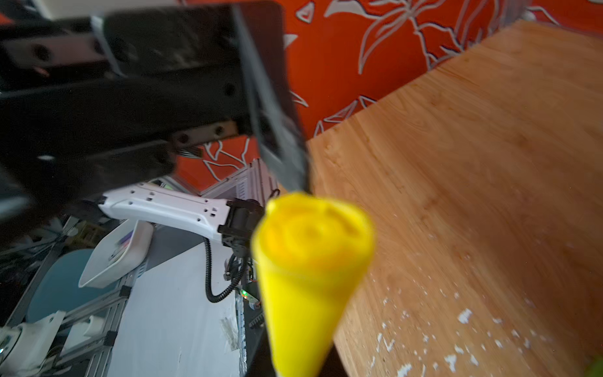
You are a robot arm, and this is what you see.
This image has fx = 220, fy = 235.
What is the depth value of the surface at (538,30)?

0.506 metres

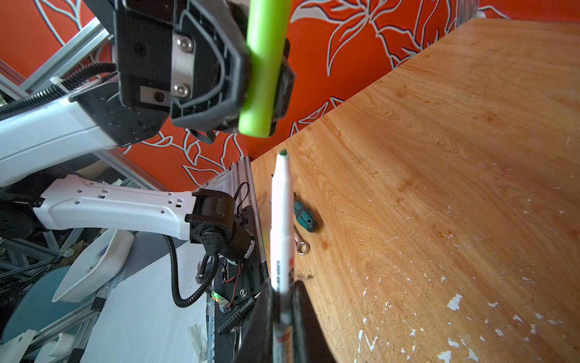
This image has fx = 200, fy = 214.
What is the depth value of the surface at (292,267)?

0.083 metres

